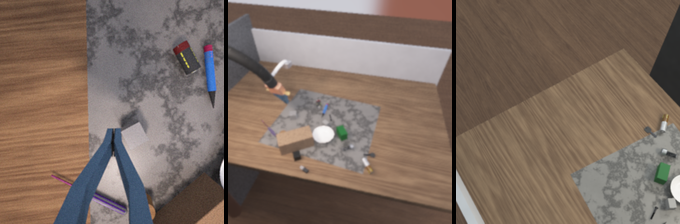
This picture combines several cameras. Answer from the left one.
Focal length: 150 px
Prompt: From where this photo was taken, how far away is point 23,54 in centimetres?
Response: ~27.2 cm

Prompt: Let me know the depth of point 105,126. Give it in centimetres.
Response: ~26.9 cm

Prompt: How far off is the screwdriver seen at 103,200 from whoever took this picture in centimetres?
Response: ~26.6 cm

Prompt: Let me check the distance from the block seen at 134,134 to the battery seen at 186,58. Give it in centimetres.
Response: ~14.9 cm

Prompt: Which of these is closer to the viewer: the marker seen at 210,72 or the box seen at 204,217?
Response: the box

